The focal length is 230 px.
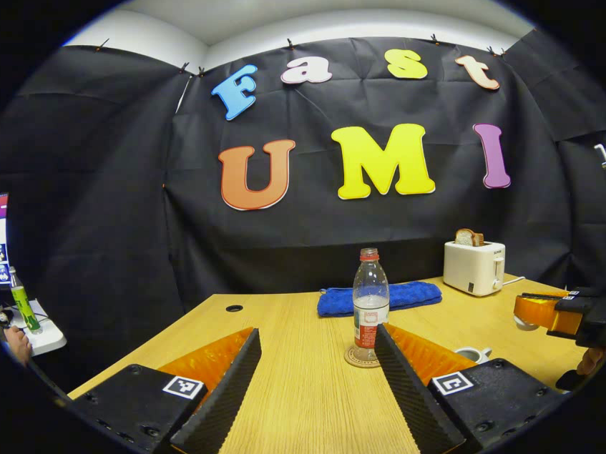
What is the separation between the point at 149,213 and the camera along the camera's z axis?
72.4 centimetres

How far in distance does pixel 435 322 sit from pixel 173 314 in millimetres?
879

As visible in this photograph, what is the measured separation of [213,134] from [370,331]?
0.95m

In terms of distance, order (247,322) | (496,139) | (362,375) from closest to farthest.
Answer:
(362,375)
(247,322)
(496,139)

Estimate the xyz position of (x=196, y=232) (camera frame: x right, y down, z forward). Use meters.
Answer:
(-0.406, 0.021, 0.805)

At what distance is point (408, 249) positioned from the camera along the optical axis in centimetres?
70.2

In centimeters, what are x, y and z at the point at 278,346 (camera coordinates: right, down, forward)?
(-5.2, 26.5, 39.2)

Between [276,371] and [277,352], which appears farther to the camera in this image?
[277,352]

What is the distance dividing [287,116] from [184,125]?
0.47 metres

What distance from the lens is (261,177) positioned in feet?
2.59

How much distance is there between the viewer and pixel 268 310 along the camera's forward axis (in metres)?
0.60

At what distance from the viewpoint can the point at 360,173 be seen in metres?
0.73

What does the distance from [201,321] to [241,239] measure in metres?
0.36

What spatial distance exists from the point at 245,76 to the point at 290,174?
645 millimetres

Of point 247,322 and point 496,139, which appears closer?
point 247,322

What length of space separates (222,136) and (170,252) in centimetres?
56.0

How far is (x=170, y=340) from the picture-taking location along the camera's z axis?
387mm

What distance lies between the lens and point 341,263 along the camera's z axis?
2.402ft

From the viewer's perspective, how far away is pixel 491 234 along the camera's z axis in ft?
2.06

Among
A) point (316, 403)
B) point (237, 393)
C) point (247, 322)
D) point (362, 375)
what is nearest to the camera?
point (237, 393)

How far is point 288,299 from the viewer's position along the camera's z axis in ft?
2.29

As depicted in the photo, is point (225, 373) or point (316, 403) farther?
point (316, 403)

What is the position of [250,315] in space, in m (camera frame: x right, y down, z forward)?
(-0.144, 0.268, 0.562)
